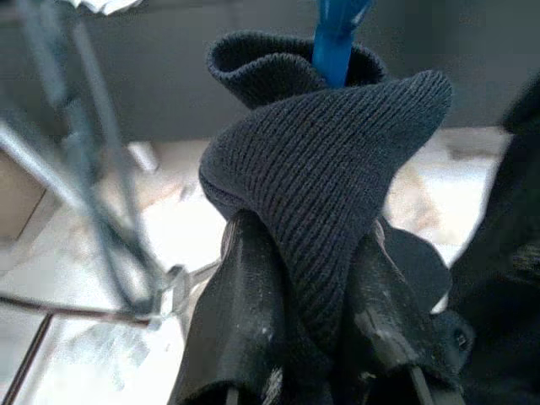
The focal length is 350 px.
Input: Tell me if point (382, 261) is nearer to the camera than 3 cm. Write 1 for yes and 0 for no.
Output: 0
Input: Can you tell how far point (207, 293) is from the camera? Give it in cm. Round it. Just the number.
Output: 6
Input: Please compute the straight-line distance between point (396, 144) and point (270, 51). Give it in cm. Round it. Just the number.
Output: 4
